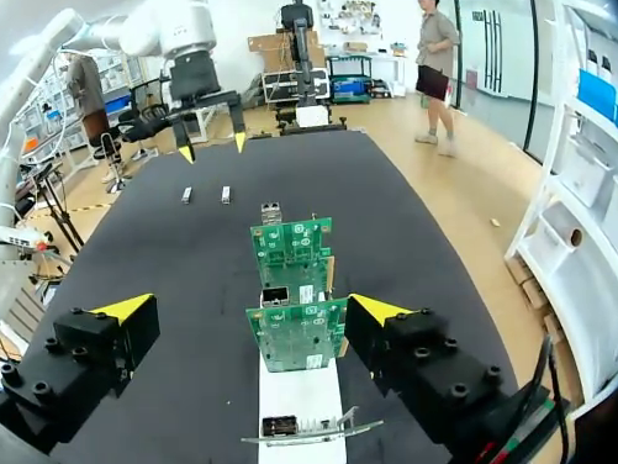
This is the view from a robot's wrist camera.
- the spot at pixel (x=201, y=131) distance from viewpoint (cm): 223
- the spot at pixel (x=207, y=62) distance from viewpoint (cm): 31
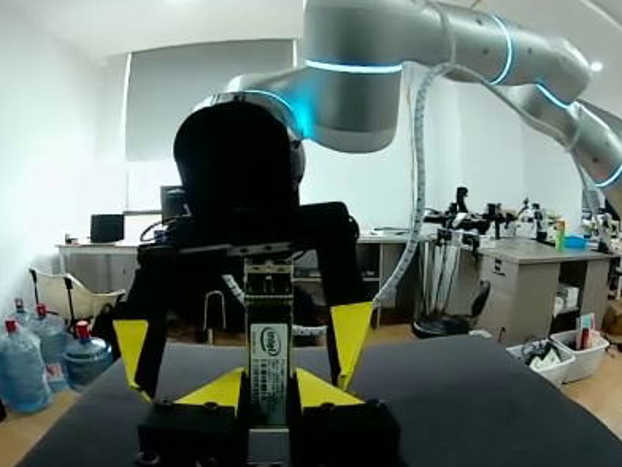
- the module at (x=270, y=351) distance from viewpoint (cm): 10
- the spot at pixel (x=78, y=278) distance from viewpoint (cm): 238
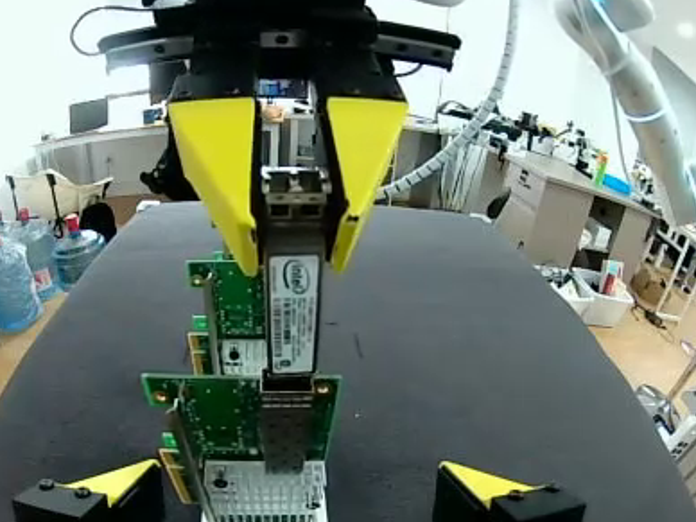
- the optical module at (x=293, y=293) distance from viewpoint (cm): 11
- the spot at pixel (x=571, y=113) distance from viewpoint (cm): 274
